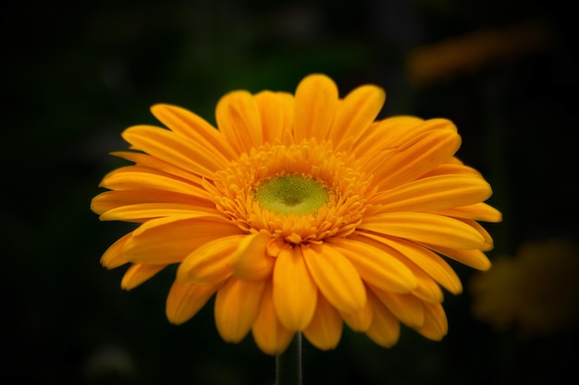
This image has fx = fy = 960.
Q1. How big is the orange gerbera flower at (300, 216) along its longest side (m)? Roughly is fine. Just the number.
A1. 0.10

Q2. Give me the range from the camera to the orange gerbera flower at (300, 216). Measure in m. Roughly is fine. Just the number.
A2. 0.24

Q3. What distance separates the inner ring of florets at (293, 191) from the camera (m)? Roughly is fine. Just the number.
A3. 0.26

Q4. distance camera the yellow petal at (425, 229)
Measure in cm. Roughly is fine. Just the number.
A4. 22

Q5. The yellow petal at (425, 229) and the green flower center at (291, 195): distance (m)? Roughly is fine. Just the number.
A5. 0.05

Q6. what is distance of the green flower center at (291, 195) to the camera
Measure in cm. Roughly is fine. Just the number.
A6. 26

